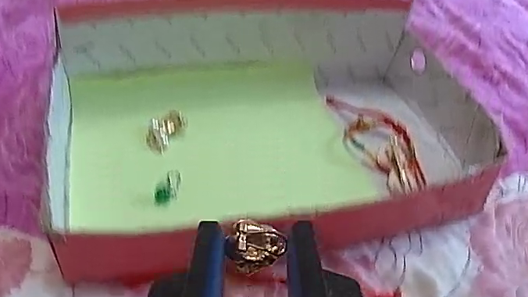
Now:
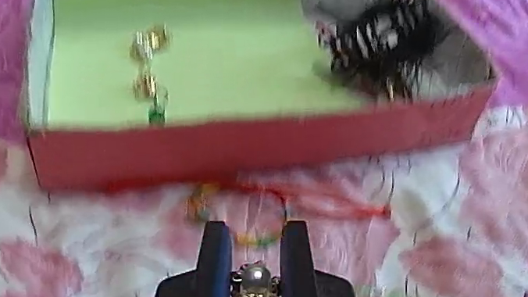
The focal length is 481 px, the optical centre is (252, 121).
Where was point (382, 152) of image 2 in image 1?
[394, 233]
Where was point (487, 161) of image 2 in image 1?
[498, 234]
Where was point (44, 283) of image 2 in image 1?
out of view
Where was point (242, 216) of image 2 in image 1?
out of view
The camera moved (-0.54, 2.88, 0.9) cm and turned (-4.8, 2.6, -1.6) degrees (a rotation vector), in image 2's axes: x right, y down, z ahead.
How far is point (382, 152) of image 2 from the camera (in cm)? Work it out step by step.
Match in image 1: (394, 233)
Lens distortion: too large to triangulate
Depth by eye ≈ 27.5 cm
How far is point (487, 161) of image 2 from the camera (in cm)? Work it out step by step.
Match in image 1: (498, 234)
Lens distortion: too large to triangulate
Depth by eye ≈ 28.9 cm
